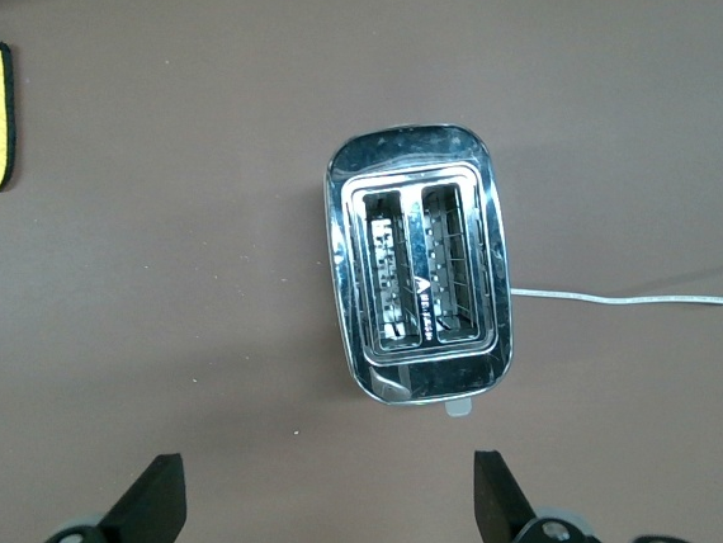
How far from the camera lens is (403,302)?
0.529m

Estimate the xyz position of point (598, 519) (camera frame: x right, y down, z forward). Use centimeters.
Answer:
(30.8, 32.3, 62.5)

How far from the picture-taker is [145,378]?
0.625 metres

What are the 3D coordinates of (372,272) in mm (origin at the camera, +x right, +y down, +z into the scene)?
(10, 1, 448)

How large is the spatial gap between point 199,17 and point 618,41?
52.2 cm

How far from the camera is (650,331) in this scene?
616 mm

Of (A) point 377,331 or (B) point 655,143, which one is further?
(B) point 655,143

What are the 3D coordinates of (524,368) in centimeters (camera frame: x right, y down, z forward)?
(20.7, 12.4, 62.0)

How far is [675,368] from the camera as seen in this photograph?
61.7cm

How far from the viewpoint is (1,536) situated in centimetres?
63.4

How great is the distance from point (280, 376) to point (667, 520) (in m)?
0.535

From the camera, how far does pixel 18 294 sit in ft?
2.054

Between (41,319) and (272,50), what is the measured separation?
17.81 inches

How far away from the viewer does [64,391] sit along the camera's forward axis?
628mm

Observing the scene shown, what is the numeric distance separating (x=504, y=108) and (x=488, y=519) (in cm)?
56.9

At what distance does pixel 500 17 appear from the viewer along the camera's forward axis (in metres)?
0.610

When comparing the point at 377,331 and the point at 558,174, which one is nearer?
the point at 377,331

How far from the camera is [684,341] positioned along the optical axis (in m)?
0.616

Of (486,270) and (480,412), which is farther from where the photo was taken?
(480,412)

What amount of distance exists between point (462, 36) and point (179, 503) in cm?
61.6

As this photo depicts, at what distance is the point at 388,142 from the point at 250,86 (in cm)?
27.2
